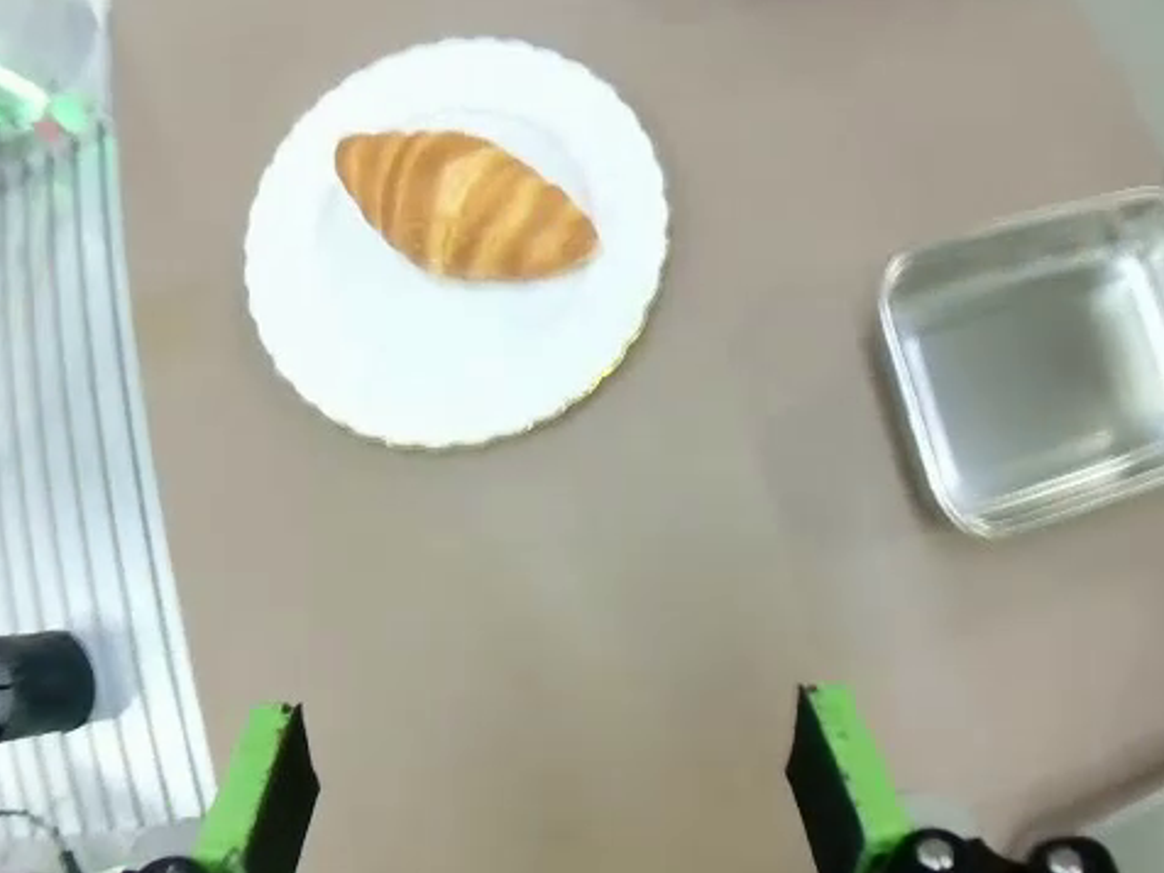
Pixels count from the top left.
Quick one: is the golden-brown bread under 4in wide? yes
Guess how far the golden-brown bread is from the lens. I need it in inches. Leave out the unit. 15.7
